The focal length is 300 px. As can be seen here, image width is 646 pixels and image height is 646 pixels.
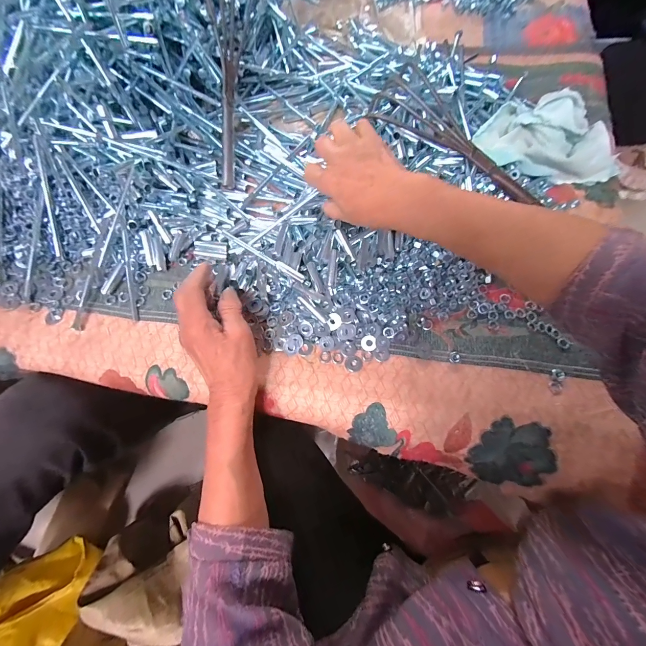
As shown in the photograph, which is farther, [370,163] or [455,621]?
[370,163]

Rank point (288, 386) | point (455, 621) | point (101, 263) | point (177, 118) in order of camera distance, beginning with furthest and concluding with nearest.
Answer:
point (177, 118)
point (101, 263)
point (288, 386)
point (455, 621)

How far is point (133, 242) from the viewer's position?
38.2cm

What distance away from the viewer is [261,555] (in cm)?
26.2

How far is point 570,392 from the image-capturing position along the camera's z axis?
33.9 centimetres

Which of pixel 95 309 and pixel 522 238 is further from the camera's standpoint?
pixel 95 309

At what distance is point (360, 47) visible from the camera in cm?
48.8

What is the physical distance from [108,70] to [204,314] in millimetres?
371

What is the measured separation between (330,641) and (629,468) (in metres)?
0.361

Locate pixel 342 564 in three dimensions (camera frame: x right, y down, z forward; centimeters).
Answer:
(2.6, 31.4, 38.5)

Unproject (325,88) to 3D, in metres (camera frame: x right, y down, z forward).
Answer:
(0.004, -0.369, 0.467)

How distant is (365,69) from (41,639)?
3.894 feet

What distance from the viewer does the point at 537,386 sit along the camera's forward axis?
0.343m

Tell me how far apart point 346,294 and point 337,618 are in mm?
395

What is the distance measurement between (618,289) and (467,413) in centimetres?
17.8

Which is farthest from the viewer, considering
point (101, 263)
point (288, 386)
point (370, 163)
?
point (101, 263)

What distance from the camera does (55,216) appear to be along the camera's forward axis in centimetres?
37.7

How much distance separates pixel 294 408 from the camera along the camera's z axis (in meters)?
0.336

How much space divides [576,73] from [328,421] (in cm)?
68.3

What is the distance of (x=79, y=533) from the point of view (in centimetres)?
66.2

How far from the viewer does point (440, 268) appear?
36.5 centimetres

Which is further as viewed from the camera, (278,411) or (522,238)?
(278,411)

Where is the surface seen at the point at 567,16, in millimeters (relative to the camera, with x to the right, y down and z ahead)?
(449, -563, 544)
